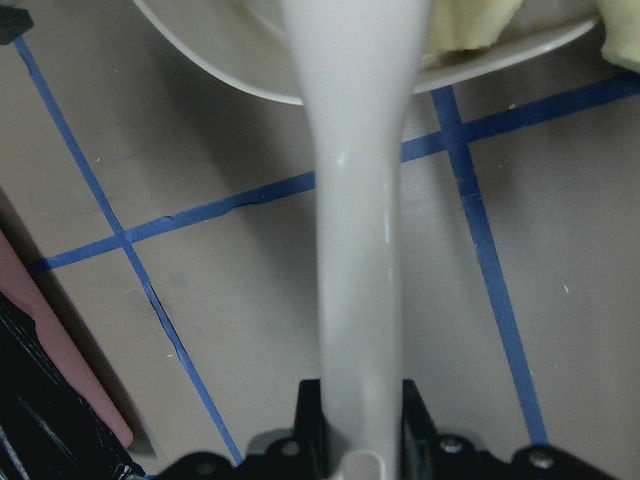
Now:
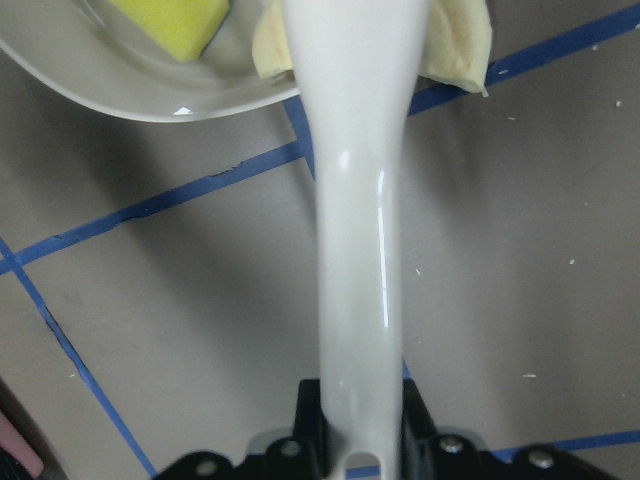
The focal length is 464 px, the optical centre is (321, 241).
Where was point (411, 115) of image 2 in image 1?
[587, 107]
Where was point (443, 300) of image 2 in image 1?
[592, 323]
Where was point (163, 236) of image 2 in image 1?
[278, 225]
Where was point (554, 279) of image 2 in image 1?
out of view
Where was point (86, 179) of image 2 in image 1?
[204, 160]
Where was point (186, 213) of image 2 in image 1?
[305, 203]
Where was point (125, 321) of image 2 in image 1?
[228, 308]
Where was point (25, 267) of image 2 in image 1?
[135, 245]
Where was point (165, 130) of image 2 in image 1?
[293, 113]
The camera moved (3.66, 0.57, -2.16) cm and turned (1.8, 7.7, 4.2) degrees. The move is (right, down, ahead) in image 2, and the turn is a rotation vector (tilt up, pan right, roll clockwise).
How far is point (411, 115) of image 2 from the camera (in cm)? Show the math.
In image 1: (587, 107)
Lens distortion: small
With the camera's turn undone = (587, 107) rotated by (-1.8, -7.7, -4.2) degrees = (499, 115)
Shift in x = 499 - 411 = 88 px
Pixels from centre = 499 - 321 = 178 px
Depth = (focal length * move right - pixels from centre * move ahead) / shift = (464 * 3.66 - 178 * (-2.16)) / 88 = (1698.24 - (-384.48)) / 88 = 2082.72 / 88 = 23.7 cm
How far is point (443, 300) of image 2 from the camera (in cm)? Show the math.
In image 1: (592, 323)
Lens distortion: small
With the camera's turn undone = (592, 323) rotated by (-1.8, -7.7, -4.2) degrees = (521, 316)
Shift in x = 521 - 443 = 78 px
Pixels from centre = 521 - 321 = 200 px
Depth = (focal length * move right - pixels from centre * move ahead) / shift = (464 * 3.66 - 200 * (-2.16)) / 78 = (1698.24 - (-432)) / 78 = 2130.24 / 78 = 27.3 cm
